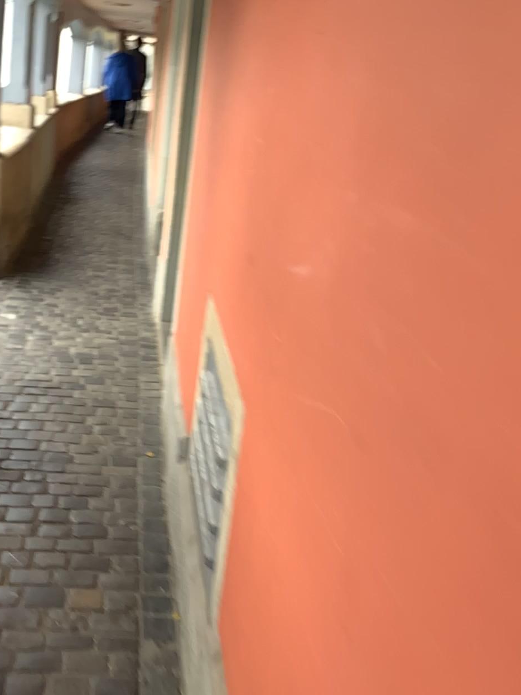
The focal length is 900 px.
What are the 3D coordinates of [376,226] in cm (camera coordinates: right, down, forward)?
(11, -12, 88)

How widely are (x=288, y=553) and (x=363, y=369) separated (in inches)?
14.7

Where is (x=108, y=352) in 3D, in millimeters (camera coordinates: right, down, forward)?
(-725, 23, 4243)

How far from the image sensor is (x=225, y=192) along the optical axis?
7.53 ft

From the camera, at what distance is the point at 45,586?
232 cm

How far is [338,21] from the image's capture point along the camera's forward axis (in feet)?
3.71

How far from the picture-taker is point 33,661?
2.03 metres

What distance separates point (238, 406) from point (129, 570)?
0.92 meters

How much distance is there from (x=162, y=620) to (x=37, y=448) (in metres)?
1.11

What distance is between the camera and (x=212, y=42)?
2.66 metres

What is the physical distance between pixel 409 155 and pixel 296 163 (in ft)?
1.79

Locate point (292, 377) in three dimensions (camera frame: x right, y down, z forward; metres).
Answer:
(0.04, 0.04, 1.23)

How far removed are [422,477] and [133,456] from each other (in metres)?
2.56

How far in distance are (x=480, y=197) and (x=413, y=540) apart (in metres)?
0.27

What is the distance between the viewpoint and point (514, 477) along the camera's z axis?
0.54 meters

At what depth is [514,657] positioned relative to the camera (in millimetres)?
525

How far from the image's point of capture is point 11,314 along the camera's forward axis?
184 inches

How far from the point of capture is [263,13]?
1.77 meters
